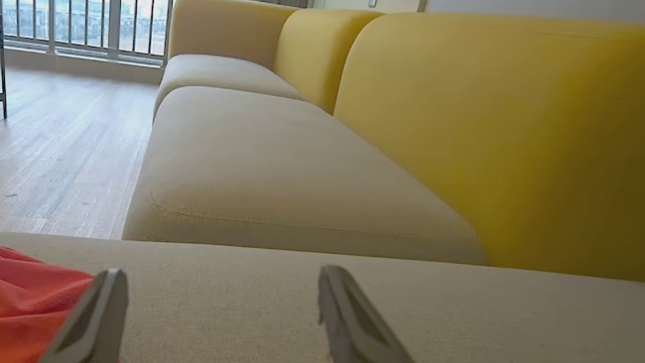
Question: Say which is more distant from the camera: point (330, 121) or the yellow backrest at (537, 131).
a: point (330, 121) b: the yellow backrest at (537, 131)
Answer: a: point (330, 121)

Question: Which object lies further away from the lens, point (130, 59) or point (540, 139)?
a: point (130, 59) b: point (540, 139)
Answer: a: point (130, 59)

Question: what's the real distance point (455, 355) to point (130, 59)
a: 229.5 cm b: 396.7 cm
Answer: b: 396.7 cm

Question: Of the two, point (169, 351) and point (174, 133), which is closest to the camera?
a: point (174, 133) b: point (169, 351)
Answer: b: point (169, 351)

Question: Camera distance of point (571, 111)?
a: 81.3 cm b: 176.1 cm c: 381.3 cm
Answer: a: 81.3 cm

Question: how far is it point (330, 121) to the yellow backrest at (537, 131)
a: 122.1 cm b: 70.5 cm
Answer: b: 70.5 cm

